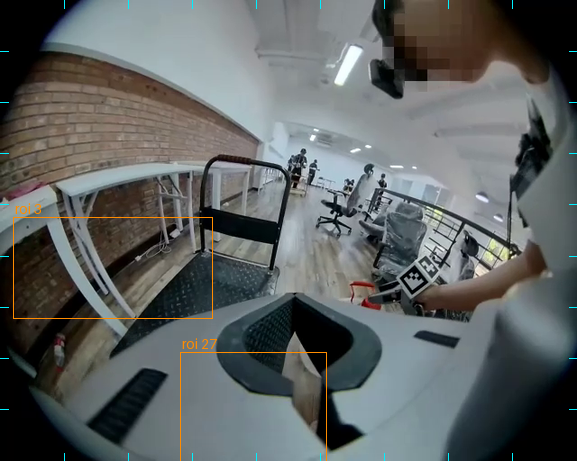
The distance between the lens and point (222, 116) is 4.8 ft.
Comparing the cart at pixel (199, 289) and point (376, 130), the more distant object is point (376, 130).
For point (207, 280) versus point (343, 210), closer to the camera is point (207, 280).
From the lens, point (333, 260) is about 4.7 ft away.
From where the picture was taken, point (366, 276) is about 4.2 ft away.
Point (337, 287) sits 3.5 ft from the camera.
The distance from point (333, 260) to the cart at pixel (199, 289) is 4.1 ft.
